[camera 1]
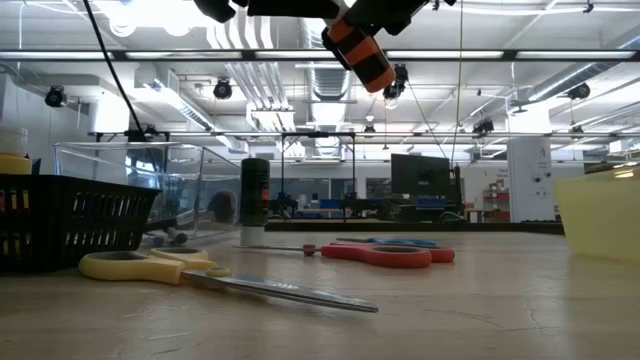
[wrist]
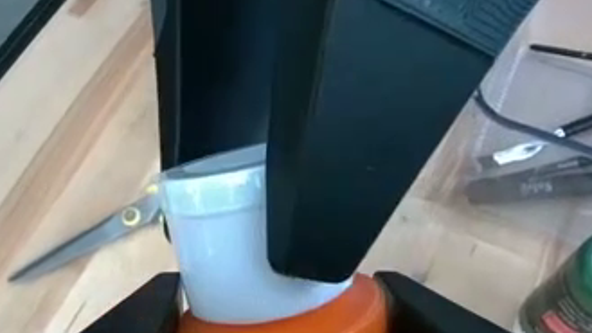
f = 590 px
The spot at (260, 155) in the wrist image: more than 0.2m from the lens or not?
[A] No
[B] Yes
A
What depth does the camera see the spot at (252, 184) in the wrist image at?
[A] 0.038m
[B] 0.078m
B
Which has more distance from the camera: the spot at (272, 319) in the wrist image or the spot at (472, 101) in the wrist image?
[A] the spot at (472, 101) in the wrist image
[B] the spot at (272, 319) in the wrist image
A
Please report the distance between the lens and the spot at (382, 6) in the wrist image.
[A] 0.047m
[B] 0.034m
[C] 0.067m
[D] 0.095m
C
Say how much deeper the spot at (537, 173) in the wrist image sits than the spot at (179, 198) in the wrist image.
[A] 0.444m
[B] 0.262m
B
